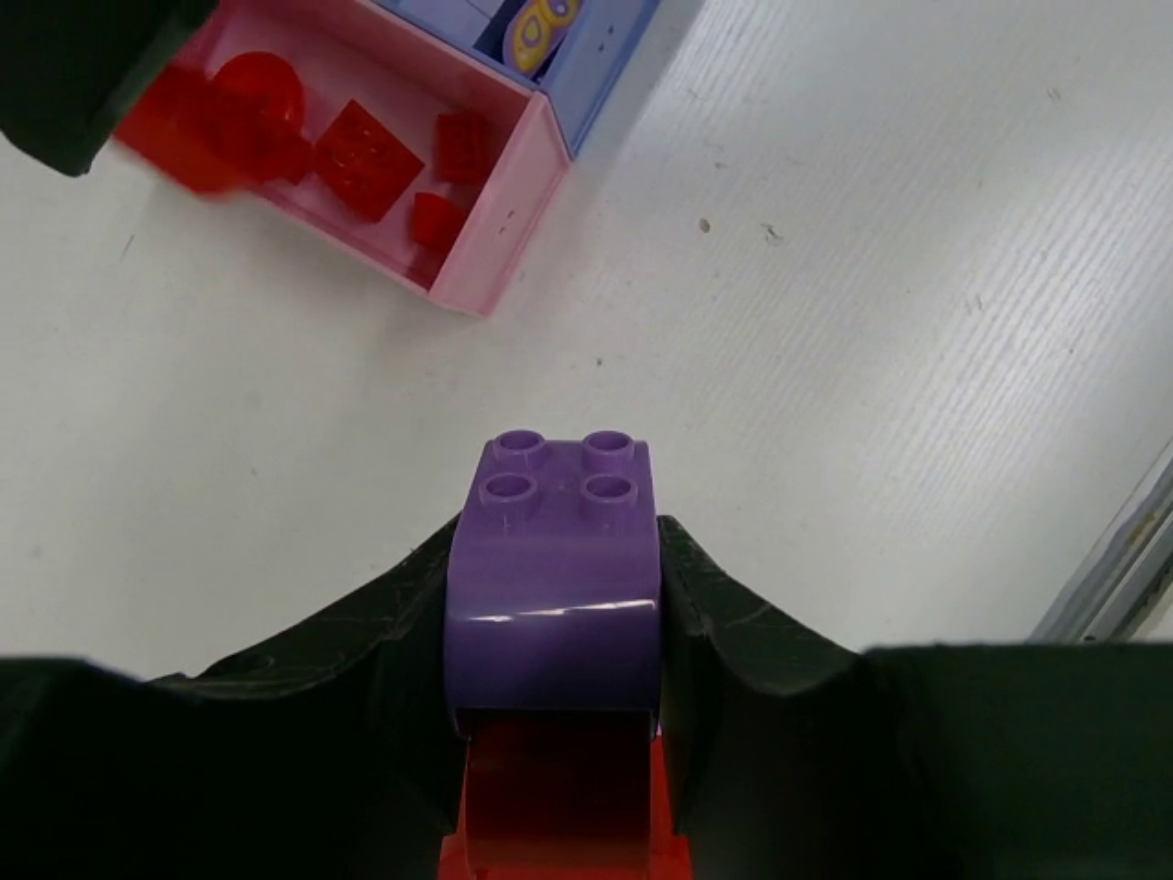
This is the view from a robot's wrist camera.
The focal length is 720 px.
To fit around the purple lego at (552, 618), the fingers should spread 31 mm.
Between the red lego at (369, 169) and the purple lego at (552, 618), the lens is nearest to the purple lego.
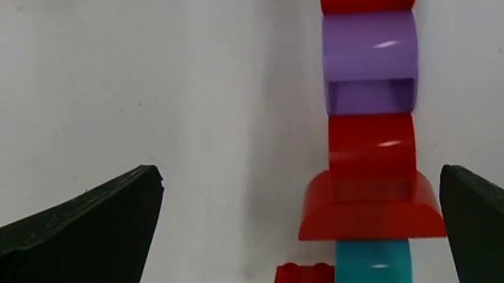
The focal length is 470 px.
Between the red lego at (344, 208) and the purple lego at (368, 48), the lens is nearest to the purple lego.
